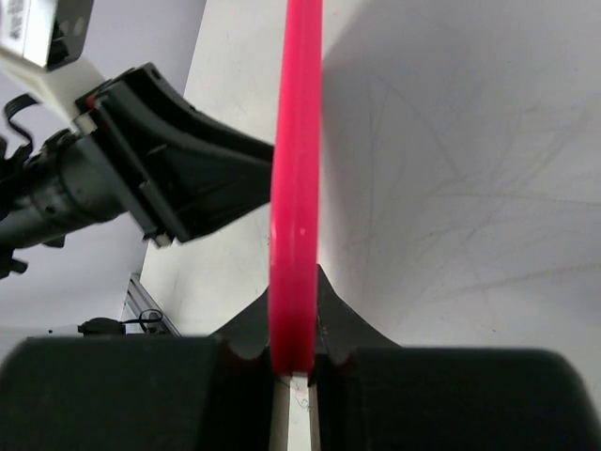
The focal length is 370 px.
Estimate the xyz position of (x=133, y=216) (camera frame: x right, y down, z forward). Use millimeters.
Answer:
(-104, -9, 226)

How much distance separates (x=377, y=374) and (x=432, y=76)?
32.2 cm

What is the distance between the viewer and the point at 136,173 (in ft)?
0.703

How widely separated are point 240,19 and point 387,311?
57.4 centimetres

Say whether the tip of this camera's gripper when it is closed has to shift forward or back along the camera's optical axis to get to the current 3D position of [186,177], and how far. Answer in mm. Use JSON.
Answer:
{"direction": "forward", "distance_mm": 74}

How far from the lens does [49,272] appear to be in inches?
30.09

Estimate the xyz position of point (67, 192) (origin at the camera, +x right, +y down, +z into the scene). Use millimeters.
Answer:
(-147, -24, 227)

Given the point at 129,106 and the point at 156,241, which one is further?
the point at 156,241

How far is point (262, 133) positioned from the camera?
50.3 cm

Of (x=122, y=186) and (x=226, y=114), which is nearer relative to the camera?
(x=122, y=186)

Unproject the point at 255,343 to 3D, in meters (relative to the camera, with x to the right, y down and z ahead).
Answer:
(-0.009, 0.023, 0.074)

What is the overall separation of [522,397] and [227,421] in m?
0.030

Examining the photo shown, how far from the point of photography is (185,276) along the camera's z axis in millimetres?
628

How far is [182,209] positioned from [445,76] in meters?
0.230

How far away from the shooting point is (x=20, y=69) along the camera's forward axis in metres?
0.184

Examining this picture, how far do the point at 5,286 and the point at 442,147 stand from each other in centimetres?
84.6

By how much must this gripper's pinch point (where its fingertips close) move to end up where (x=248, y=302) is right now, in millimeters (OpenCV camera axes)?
(-66, 73, 312)

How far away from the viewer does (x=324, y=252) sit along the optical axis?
36.9cm

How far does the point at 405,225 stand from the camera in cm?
30.0

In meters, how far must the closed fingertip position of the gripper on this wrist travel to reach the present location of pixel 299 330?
0.083

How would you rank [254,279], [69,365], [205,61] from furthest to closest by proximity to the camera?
[205,61]
[254,279]
[69,365]

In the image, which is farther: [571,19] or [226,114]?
[226,114]

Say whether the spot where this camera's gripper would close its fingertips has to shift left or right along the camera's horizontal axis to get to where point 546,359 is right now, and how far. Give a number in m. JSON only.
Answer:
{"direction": "right", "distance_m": 0.023}

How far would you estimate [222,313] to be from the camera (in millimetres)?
510

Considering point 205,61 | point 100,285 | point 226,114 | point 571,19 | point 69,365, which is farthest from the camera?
point 100,285

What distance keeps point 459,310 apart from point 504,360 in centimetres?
24.4

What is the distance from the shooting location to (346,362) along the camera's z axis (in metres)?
0.039
